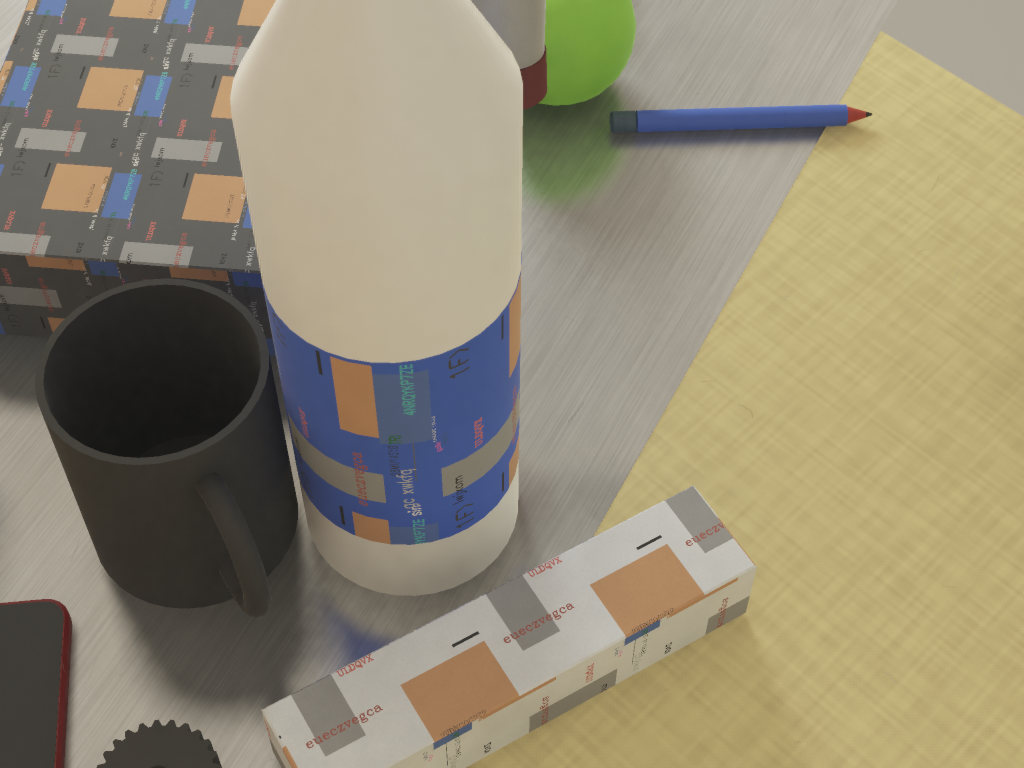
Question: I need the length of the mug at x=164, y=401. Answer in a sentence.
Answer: The true length of the mug at x=164, y=401, not its pixel size, is 5.2 inches.

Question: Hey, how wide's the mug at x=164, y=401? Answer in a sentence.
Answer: To grasp the mug at x=164, y=401, the gripper must open about 3.2 inches.

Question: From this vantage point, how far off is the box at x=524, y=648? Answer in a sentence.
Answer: The z-distance from the camera to the box at x=524, y=648 is 23.7 inches.

